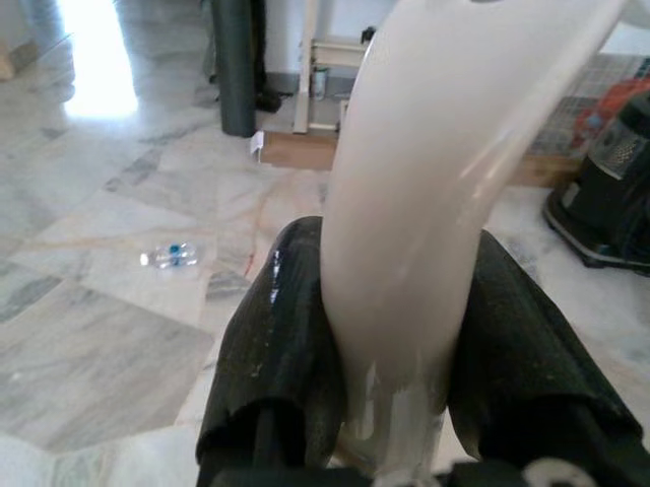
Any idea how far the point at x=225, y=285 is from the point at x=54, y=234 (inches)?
about 18.6 inches
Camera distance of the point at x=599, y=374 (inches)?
about 2.5 inches
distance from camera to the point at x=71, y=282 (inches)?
about 36.7 inches
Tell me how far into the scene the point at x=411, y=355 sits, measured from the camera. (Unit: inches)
about 2.4 inches
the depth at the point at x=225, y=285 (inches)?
about 38.1 inches
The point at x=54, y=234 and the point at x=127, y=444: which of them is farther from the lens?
the point at x=54, y=234
